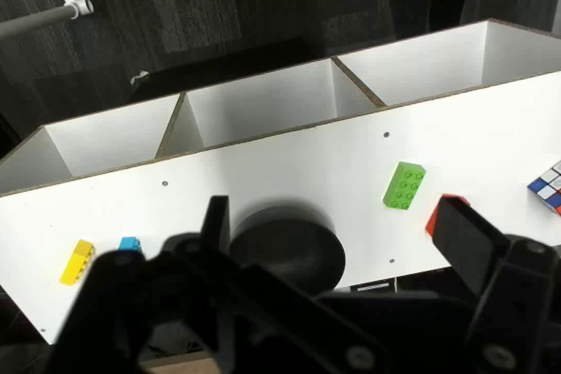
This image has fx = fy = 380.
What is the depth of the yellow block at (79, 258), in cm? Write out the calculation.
Actual size ≈ 6.9 cm
Edges: (67, 284), (88, 242)
Size in pixels = √((88 − 67)² + (284 − 242)²) = 47 px
Distance from the camera = focal length × actual size / size in pixels = 380 × 6.9 / 47 = 55.8 cm
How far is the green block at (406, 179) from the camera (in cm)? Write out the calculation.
Actual size ≈ 6.8 cm
Edges: (394, 207), (413, 164)
Size in pixels = √((413 − 394)² + (207 − 164)²) = 47 px
Distance from the camera = focal length × actual size / size in pixels = 380 × 6.8 / 47 = 55.0 cm
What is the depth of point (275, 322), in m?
0.079
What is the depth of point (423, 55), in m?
0.742
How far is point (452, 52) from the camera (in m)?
0.743
